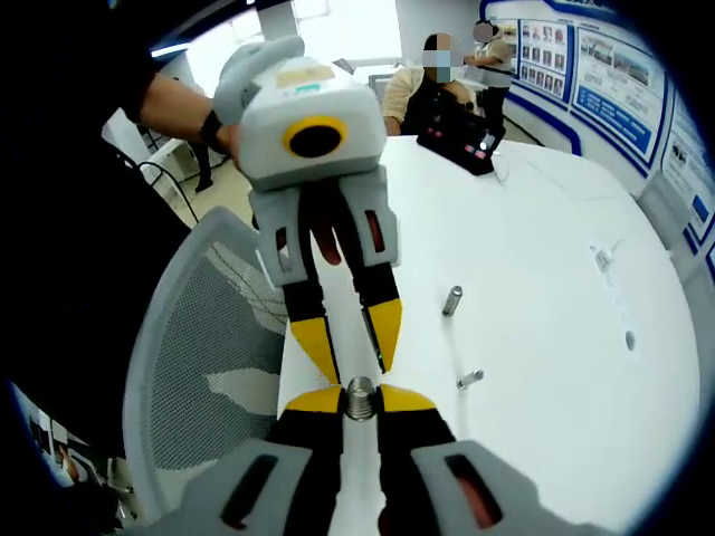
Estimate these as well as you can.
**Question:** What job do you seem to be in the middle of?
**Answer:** Handling small metal parts

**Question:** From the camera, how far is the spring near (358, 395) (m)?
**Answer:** The spring near (358, 395) has a depth from the camera of 0.103 metres.

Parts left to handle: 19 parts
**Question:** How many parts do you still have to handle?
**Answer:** 19 parts

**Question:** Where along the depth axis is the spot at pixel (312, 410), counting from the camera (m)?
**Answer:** From where the picture was taken, the spot at pixel (312, 410) is about 0.079 metres away.

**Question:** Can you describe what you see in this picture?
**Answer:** Two grippers with yellow tips meet around a small ridged metal part over a white table with more small metal pieces on it, with a grey mesh chair to the left and people and wall posters in the background.

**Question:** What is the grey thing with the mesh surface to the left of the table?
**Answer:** A chair

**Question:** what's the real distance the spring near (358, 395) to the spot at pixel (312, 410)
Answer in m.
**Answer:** Between the spring near (358, 395) and the spot at pixel (312, 410), the distance is 0.030 metres.

